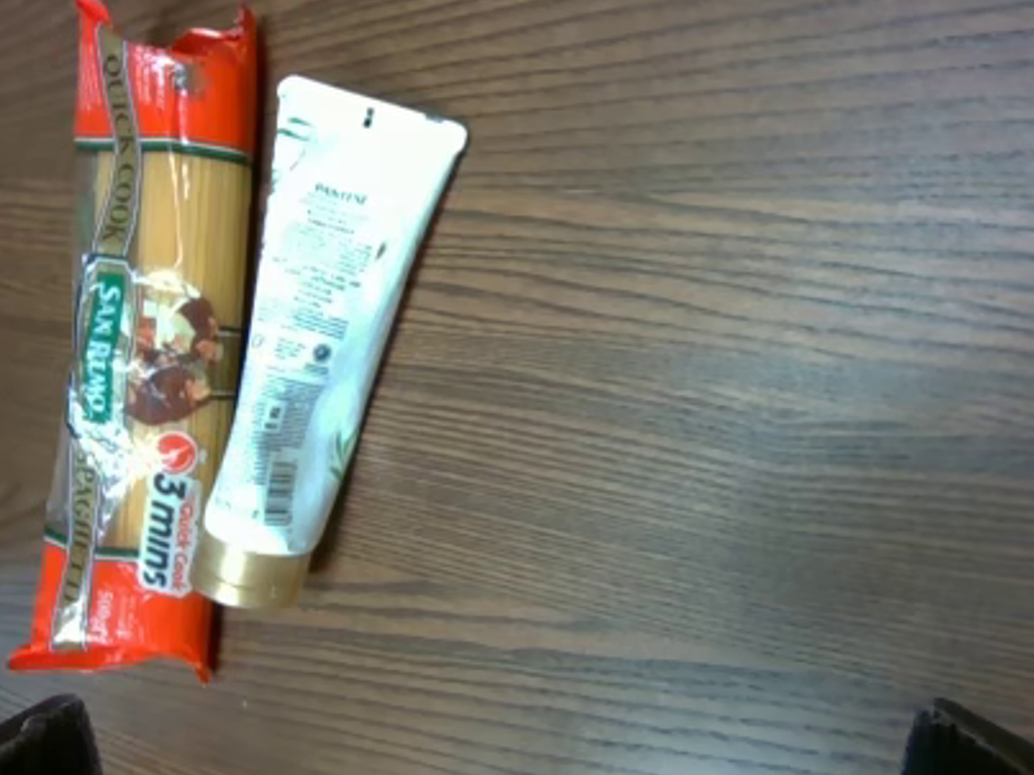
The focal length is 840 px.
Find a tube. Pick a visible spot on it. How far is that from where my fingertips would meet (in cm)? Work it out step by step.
Where the fingertips would meet: pixel (493, 751), depth ≈ 9.5 cm
Tube: pixel (311, 293), depth ≈ 32.6 cm
Forward = object depth - fingertip depth = 32.6 - 9.5 = 23.1 cm
Right of the fingertips ≈ -7.2 cm
Down from the fingertips ≈ -9.4 cm
Total distance = sqrt(forward^2 + right^2 + down^2) = sqrt(23.1^2 + (-7.2)^2 + (-9.4)^2) = 26.0 cm
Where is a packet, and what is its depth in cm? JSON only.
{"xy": [144, 347], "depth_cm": 36.2}
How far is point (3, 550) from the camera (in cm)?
46.7
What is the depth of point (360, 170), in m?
0.317
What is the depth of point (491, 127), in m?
0.332
